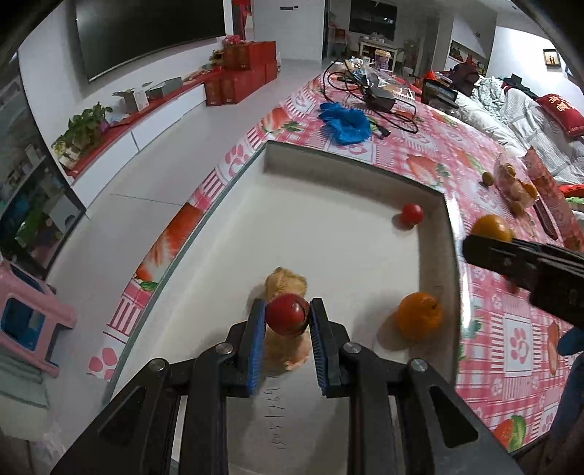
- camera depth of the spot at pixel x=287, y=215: 8.4 inches.
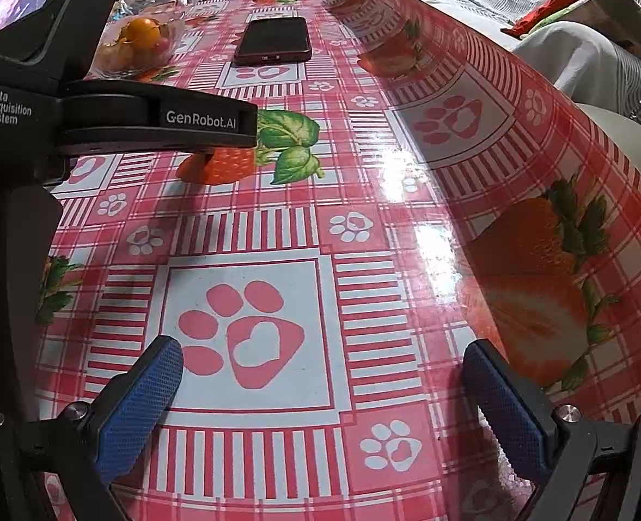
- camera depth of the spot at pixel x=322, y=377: 4.4 inches.
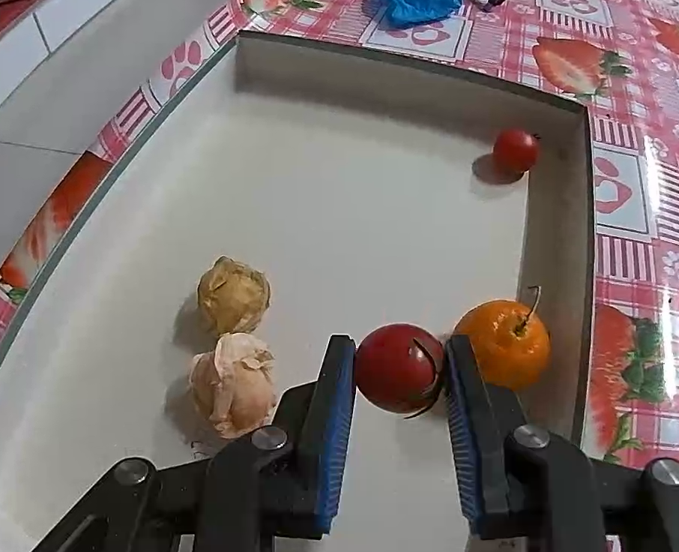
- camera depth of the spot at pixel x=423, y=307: 7.4 inches.
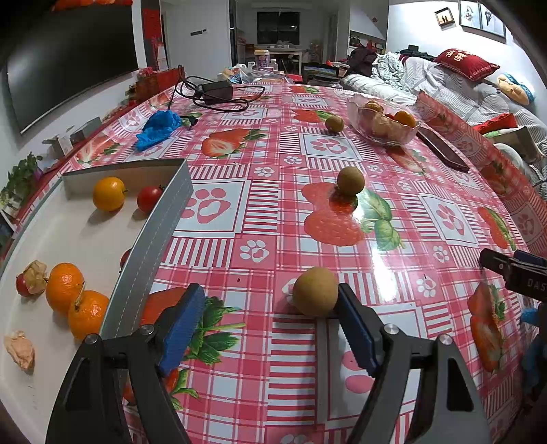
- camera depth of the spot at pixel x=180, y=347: 2.8 inches.
